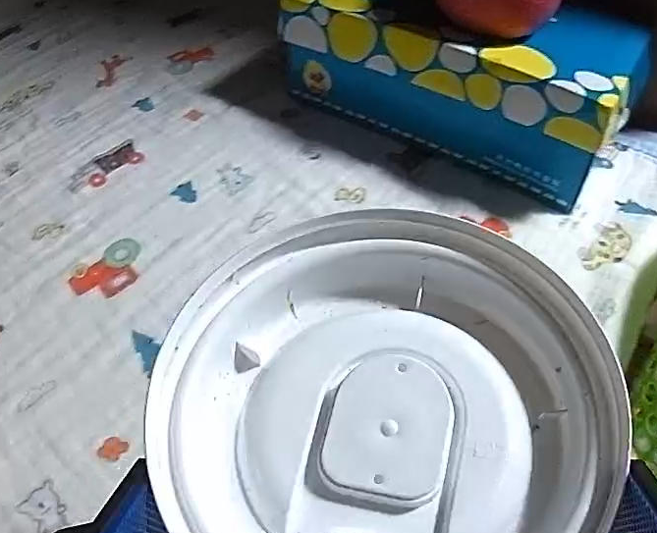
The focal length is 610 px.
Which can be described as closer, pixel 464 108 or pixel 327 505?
pixel 327 505

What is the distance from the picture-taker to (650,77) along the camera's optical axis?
0.407 m

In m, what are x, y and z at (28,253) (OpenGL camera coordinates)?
(-0.174, 0.009, -0.321)

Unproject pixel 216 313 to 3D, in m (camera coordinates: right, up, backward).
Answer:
(-0.023, -0.010, -0.125)

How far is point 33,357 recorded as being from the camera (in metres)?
0.275

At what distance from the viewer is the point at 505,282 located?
129 millimetres

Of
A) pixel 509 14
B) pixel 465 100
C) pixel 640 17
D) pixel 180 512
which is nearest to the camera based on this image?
pixel 180 512

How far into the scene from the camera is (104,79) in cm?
45.0

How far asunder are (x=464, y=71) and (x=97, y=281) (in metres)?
0.234

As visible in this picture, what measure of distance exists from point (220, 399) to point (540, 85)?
0.264 metres

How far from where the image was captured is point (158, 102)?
427mm

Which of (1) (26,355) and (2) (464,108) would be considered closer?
(1) (26,355)

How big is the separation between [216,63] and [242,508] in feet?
1.388

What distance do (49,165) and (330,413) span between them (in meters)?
0.332

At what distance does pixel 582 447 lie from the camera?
10.7 centimetres

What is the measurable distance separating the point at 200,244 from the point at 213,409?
0.221 m

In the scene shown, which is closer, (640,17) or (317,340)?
(317,340)

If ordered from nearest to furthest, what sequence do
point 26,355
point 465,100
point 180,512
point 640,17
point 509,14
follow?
1. point 180,512
2. point 26,355
3. point 509,14
4. point 465,100
5. point 640,17

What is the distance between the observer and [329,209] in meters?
0.353

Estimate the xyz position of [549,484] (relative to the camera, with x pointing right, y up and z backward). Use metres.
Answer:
(0.043, -0.043, -0.107)

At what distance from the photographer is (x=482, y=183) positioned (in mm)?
374

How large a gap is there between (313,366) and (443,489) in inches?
1.48

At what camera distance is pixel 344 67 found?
0.386 metres
